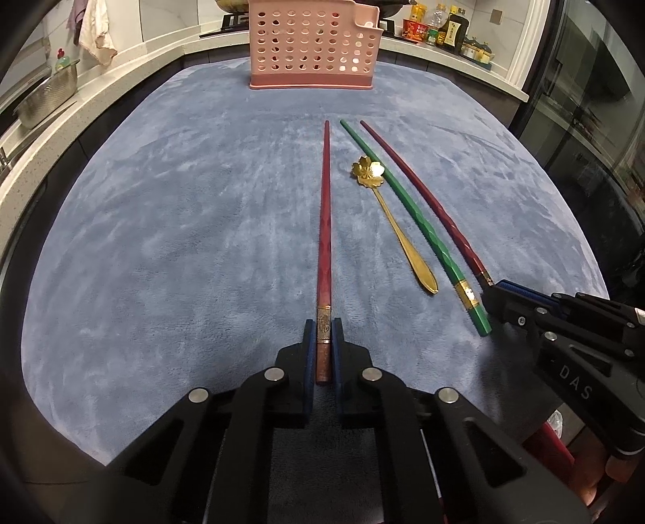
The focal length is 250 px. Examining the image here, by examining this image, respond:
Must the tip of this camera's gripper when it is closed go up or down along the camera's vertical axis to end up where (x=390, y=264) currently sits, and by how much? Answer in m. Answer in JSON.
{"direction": "up", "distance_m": 0.033}

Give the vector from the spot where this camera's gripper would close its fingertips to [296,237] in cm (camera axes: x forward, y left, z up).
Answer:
(2.5, 1.7, 5.0)

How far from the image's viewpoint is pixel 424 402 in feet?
0.214

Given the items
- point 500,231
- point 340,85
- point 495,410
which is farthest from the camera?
point 340,85

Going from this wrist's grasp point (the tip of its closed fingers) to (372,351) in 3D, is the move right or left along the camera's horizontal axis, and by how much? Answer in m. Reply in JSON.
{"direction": "right", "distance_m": 0.026}

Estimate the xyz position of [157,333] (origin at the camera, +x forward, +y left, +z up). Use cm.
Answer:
(11.5, 9.5, -4.1)

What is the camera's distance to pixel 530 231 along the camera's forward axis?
0.183 m

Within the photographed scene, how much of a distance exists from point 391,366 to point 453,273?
7.5cm

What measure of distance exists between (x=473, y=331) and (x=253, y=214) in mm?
163

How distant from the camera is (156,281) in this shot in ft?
0.428

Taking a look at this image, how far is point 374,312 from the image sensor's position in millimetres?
134

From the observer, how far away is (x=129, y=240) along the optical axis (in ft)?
0.470

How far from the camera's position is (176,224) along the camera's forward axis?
153 millimetres

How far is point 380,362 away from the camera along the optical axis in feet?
0.393

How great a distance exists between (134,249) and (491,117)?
0.592 meters

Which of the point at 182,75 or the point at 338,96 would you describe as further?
the point at 182,75

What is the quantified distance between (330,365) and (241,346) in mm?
47

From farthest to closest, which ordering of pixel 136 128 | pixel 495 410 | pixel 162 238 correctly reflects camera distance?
pixel 136 128
pixel 162 238
pixel 495 410

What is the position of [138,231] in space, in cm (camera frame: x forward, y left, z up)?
(14.7, 13.9, 2.3)

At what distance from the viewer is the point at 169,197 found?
16.6 cm

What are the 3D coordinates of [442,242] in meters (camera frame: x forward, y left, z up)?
(0.161, -0.084, 0.014)

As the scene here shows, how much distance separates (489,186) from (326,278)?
20.6cm

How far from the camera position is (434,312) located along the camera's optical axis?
5.35 inches

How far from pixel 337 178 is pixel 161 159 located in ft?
0.575

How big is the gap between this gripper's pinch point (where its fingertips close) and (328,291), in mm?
20

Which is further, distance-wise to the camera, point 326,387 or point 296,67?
point 296,67

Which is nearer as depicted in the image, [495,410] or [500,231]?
[495,410]
